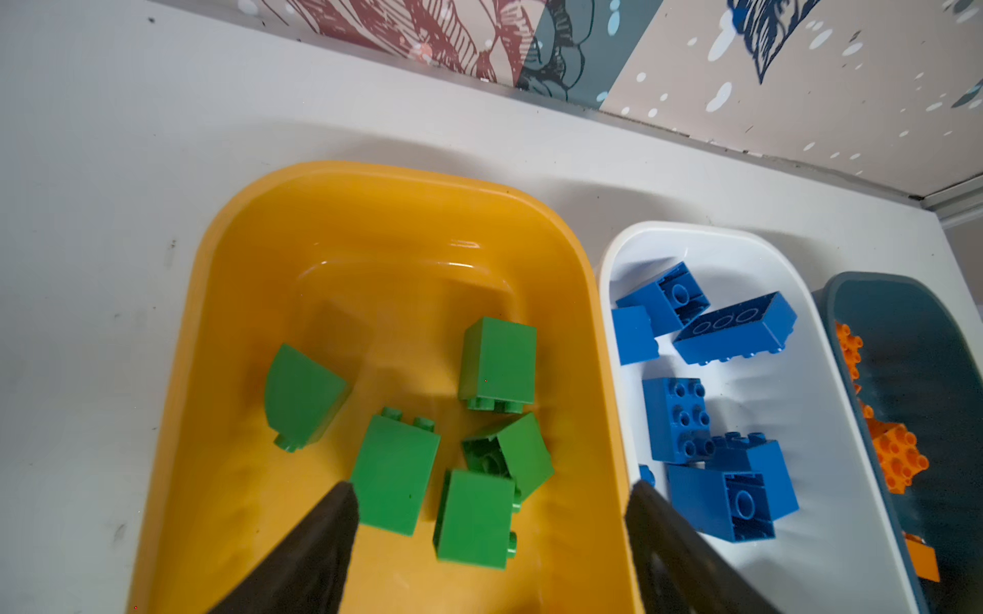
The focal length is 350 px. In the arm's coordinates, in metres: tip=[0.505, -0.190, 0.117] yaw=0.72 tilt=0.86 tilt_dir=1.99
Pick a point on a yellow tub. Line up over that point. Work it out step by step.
Yellow tub: at (319, 213)
Spot straight below the gripper: (438, 474)
Offset right in the picture ~ -0.063 m
Offset up in the picture ~ 0.106 m
Picture right, in the arm's axes = (cos(yaw), sin(yaw)) = (cos(0.72), sin(0.72)) = (0.752, 0.659)
Picture up, in the arm's axes = (-sin(yaw), cos(yaw)) = (-0.659, 0.752)
Move = offset right * picture right + offset up * picture up = -0.063 * (0.752, 0.659) + 0.106 * (-0.659, 0.752) = (-0.117, 0.038) m
Target = tip + move = (0.505, -0.190) + (-0.117, 0.038) = (0.388, -0.152) m
Length of the move = sqrt((-0.117)**2 + 0.038**2) = 0.123 m
Lined up before moving (within 0.02 m)? 0.123 >= 0.02, so no
